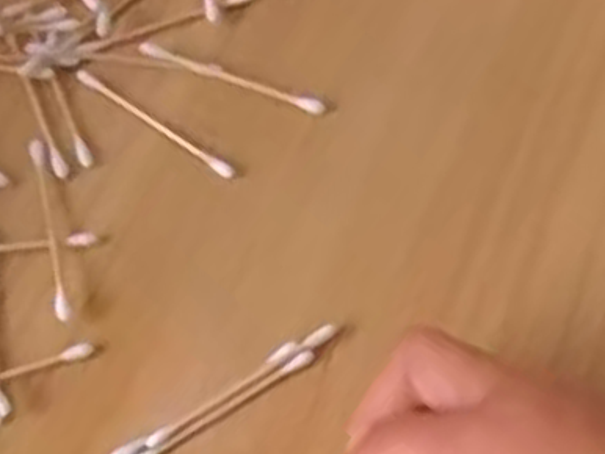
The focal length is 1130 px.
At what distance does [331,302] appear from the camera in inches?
15.09

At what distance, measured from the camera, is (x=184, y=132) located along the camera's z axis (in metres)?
0.414

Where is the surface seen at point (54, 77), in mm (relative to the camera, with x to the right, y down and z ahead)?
(-92, -55, 421)

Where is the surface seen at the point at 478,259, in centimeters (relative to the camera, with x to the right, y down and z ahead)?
(6.2, 1.1, 39.7)

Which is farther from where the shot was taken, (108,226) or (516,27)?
(516,27)

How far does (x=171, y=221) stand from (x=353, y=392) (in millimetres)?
89

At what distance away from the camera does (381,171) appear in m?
0.412

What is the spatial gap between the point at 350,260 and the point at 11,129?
13.3 centimetres

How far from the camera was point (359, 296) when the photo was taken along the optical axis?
38.6 cm

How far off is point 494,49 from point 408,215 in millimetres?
78

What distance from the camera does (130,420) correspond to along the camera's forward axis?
0.364 meters

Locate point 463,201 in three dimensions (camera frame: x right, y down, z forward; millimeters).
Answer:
(58, -9, 410)

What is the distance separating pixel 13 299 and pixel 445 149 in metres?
0.164

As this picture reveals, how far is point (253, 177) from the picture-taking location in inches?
15.99

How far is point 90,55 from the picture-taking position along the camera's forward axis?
42.1cm

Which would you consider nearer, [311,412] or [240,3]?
[311,412]

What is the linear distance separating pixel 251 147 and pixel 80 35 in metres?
0.080

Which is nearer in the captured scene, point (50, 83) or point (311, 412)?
point (311, 412)

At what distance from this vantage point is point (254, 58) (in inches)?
16.91

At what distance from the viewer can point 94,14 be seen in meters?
0.427

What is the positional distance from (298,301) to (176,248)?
0.047 metres
